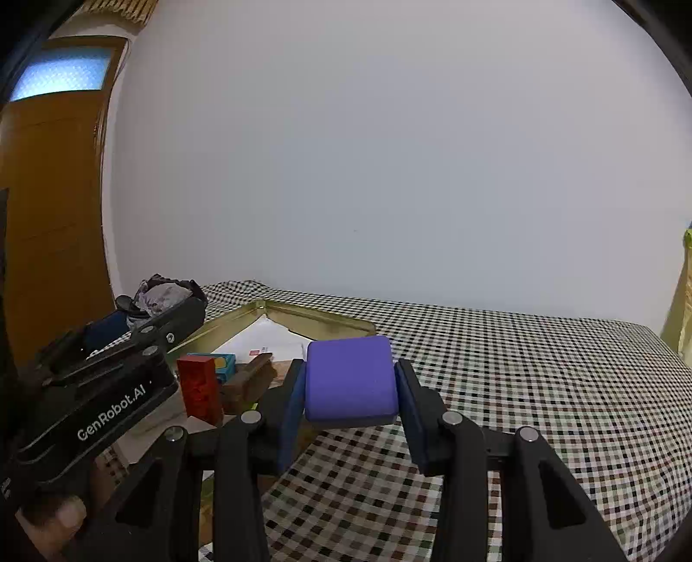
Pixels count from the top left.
Depth check: is pixel (572, 264) in front of pixel (283, 455) from the camera's point of view?
A: Yes B: No
-> B
Is pixel (328, 460) nearer than 4.6 in to the camera or not?
A: Yes B: No
-> B
Let me know the depth of pixel (379, 288).
A: 11.3 in B: 21.9 in C: 5.9 in D: 42.4 in
-> B
Camera distance of pixel (352, 391)?
A: 37.3 in B: 4.1 in C: 17.9 in D: 8.6 in
-> B
Say the depth of pixel (473, 224).
A: 10.6 in B: 17.2 in
-> B
What's the camera's distance to pixel (562, 215)?
A: 33.6 in B: 21.7 in C: 14.1 in
-> C
